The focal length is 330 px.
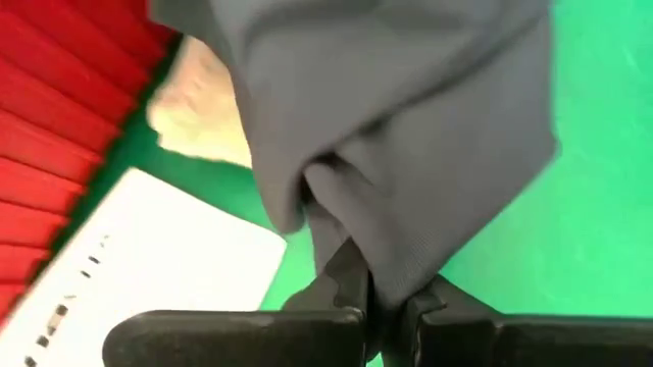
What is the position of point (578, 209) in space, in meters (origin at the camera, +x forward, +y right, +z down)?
(0.227, 0.173, 0.016)

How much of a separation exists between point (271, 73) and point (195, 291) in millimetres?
200

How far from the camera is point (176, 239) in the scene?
291 mm

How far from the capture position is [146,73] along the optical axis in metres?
0.343

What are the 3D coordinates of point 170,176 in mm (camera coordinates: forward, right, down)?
(315, -151, -10)

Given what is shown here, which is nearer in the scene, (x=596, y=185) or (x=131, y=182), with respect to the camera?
(x=596, y=185)

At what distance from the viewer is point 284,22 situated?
159 mm

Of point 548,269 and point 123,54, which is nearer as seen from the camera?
point 548,269

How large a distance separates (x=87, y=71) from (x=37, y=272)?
0.192m

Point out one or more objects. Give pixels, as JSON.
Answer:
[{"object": "grey garment", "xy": [342, 218]}]

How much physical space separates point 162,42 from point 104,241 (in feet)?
0.697

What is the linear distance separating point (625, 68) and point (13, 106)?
0.465 metres

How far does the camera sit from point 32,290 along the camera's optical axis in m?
0.301

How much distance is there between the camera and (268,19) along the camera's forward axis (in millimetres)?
160

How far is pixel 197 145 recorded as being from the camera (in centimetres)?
28.1

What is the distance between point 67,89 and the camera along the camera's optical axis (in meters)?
0.276

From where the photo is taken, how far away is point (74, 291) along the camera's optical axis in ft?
0.961
